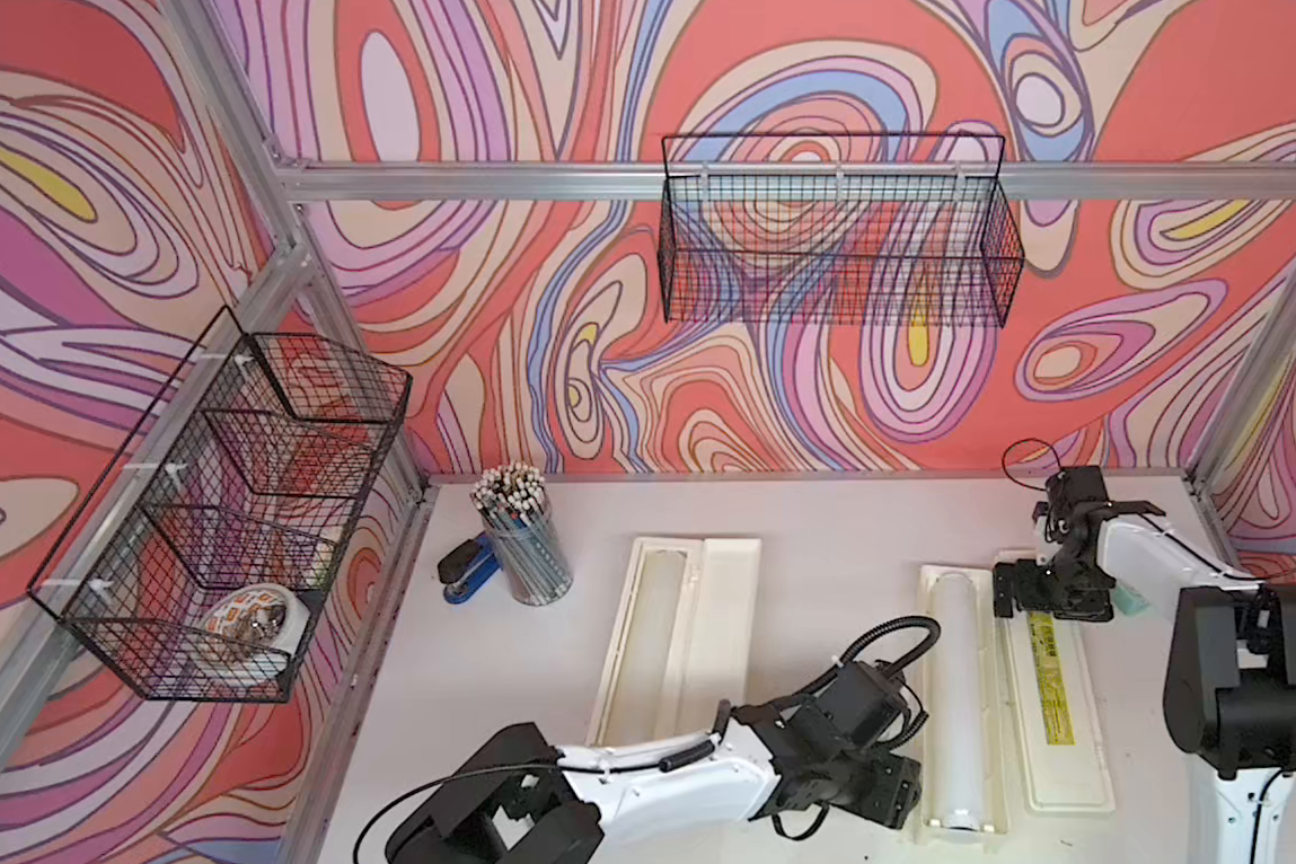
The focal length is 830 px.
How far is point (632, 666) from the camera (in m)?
0.950
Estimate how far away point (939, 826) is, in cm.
84.8
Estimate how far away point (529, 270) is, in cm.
101.5
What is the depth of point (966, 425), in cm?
120.6
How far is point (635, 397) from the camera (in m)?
1.160
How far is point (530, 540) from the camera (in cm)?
99.3
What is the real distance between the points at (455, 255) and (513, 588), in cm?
41.3
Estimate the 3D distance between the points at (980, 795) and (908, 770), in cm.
15.1
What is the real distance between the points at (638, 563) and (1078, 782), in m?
0.568
